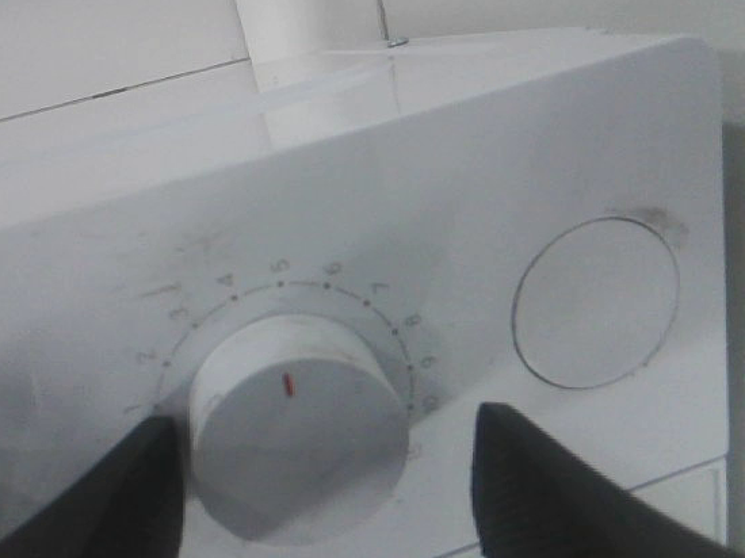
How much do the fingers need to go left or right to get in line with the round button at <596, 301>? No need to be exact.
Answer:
For the round button at <596, 301>: 5 cm to the right.
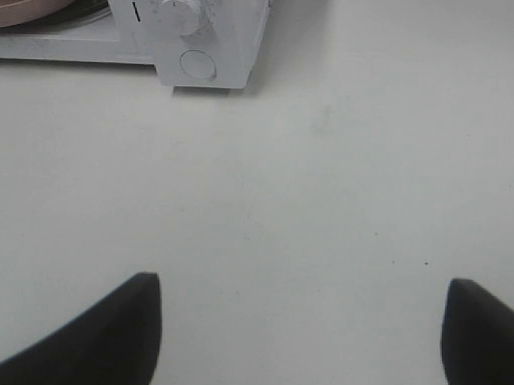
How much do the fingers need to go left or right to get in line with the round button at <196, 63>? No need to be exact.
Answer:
For the round button at <196, 63>: 10 cm to the left.
